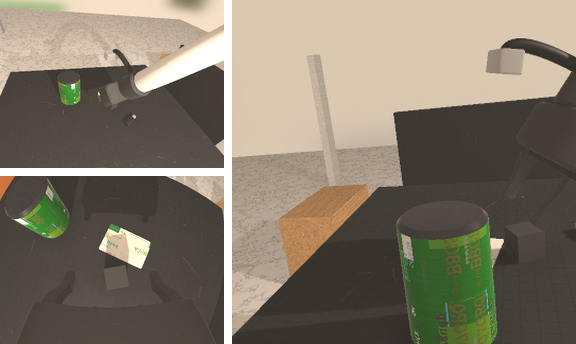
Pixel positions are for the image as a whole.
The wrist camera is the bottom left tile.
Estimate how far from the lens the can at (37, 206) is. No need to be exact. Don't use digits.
four inches
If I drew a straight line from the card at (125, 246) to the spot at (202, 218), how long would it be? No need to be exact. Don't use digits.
nine inches
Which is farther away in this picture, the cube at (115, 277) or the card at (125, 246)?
the card
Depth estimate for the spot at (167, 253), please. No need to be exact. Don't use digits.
eight inches
